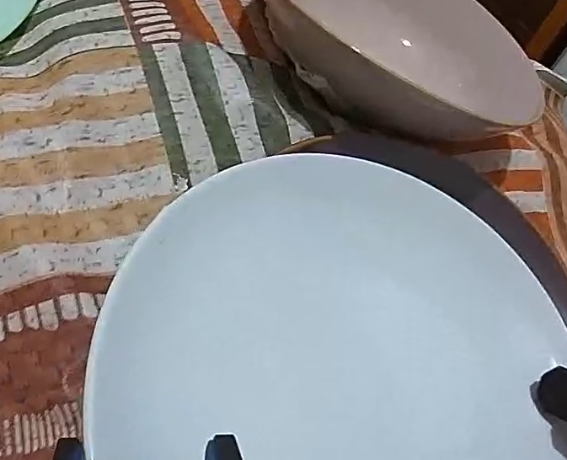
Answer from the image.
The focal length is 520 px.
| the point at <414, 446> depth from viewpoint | 15.7 cm |
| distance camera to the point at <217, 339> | 14.2 cm |
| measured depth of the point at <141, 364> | 12.4 cm |
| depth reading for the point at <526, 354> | 19.3 cm |
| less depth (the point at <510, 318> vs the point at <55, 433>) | the point at <55, 433> |
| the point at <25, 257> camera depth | 15.2 cm |
